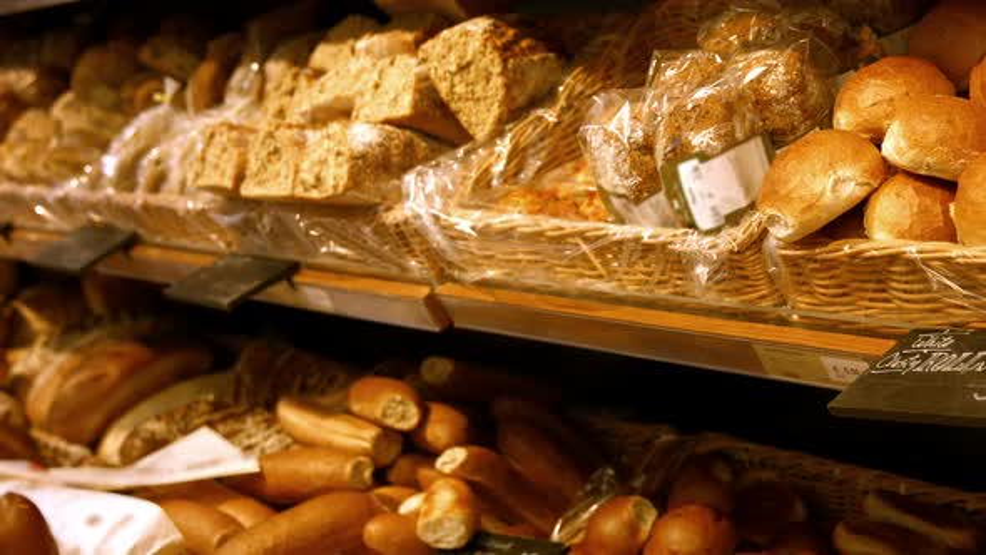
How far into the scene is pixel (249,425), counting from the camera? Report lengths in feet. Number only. 6.0
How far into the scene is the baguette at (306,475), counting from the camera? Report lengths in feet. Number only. 5.3
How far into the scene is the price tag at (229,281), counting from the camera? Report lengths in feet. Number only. 5.3
